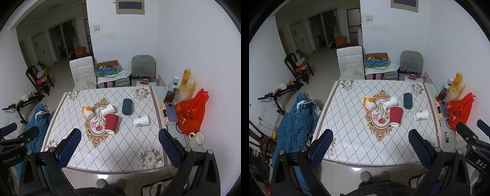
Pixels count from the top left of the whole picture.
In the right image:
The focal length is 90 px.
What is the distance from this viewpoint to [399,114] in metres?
0.547

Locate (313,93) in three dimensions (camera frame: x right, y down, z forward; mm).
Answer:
(-1303, -202, 1830)

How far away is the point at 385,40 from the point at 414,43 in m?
0.462

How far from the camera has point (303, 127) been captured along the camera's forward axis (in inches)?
32.89

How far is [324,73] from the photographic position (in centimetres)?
228.3

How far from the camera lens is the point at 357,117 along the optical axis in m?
0.620

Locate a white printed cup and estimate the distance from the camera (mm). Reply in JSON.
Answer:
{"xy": [390, 102], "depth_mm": 616}

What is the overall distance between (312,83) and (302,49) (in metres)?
2.754

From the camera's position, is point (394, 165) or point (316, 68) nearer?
point (394, 165)

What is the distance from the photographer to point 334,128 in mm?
577

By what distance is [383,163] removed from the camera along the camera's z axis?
1.428ft

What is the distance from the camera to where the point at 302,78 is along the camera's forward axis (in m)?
1.953

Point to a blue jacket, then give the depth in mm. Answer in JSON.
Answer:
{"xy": [295, 125], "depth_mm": 817}

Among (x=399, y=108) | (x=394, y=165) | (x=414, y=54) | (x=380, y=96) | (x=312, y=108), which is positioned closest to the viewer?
(x=394, y=165)

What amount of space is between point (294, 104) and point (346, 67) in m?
1.013

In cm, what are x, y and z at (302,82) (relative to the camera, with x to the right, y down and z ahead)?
(-194.9, -58.1, 210.6)

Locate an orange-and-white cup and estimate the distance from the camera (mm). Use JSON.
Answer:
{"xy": [369, 103], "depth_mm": 609}

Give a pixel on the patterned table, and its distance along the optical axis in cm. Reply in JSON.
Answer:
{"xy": [347, 121], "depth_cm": 60.9}

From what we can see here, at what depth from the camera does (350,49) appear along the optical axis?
118.2 centimetres

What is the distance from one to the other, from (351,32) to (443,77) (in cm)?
383.1

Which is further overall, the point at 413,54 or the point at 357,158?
the point at 413,54

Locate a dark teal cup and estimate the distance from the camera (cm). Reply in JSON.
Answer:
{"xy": [407, 100], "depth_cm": 61.8}

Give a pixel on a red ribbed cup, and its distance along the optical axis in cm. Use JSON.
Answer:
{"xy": [396, 116], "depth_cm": 54.2}
